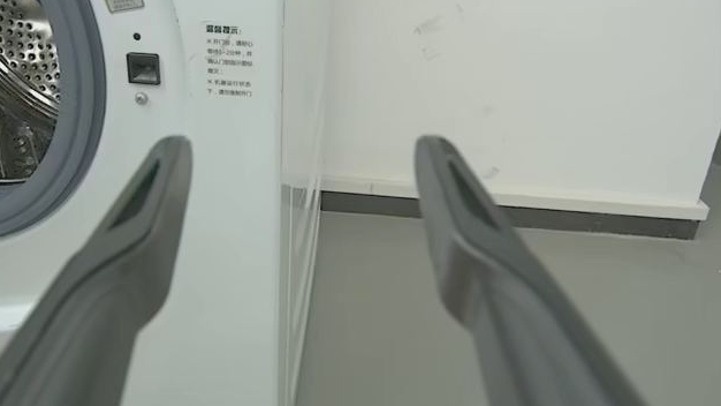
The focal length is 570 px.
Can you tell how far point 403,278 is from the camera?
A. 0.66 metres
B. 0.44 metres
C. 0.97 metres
C
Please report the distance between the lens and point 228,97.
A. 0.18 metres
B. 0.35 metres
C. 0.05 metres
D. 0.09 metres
B
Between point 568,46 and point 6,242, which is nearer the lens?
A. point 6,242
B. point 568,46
A
